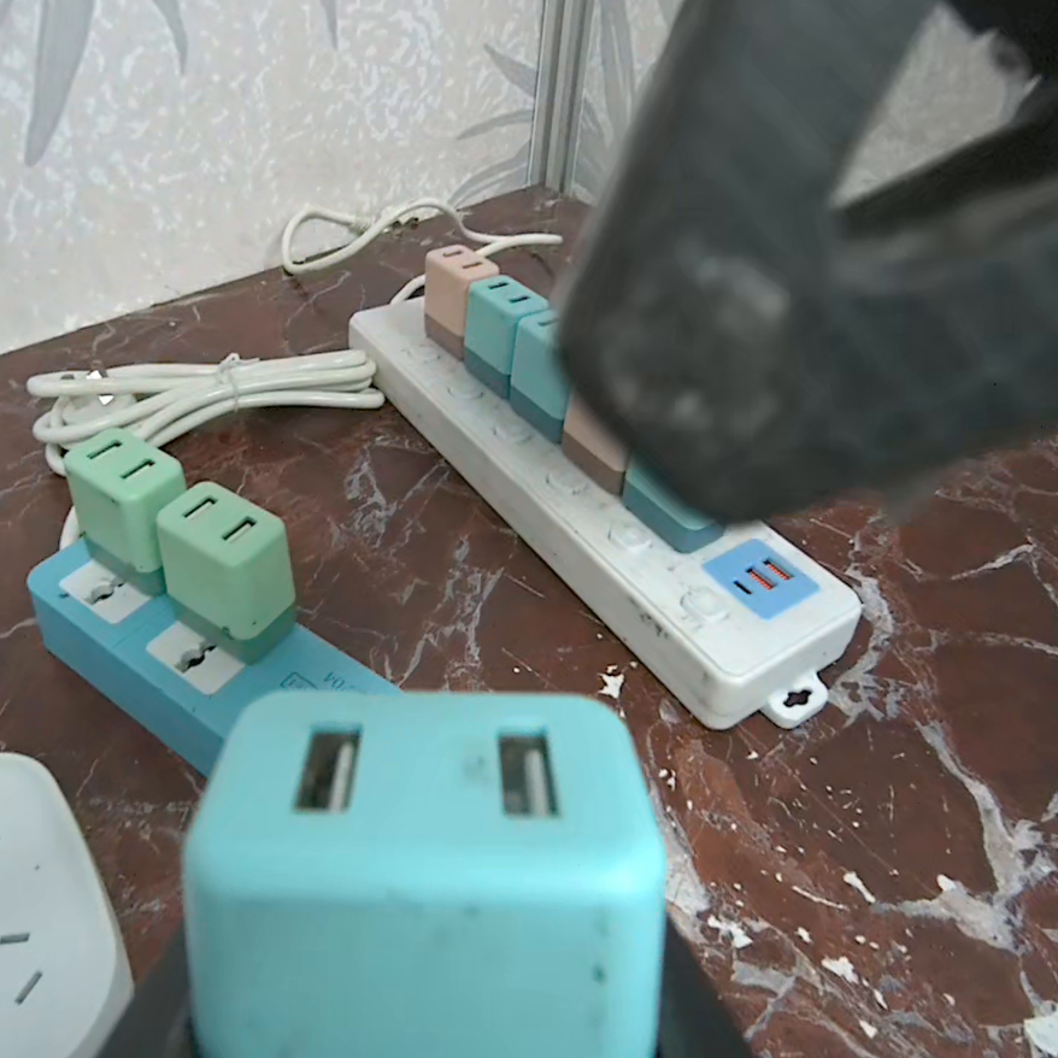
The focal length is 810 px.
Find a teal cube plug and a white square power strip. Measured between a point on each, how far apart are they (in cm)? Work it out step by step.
Teal cube plug: pixel (222, 541), depth ≈ 26.1 cm
White square power strip: pixel (736, 651), depth ≈ 29.5 cm
Gap in the image plane ≈ 18.2 cm
Depth gap = 29.5 - 26.1 = 3.4 cm
Total distance = √(gap in the image plane² + depth gap²) = √(18.2² + 3.4²) = 18.5 cm
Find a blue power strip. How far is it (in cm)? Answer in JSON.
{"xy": [110, 636], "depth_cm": 29.0}
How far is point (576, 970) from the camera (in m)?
0.064
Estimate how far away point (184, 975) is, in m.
0.077
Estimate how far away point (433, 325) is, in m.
0.453
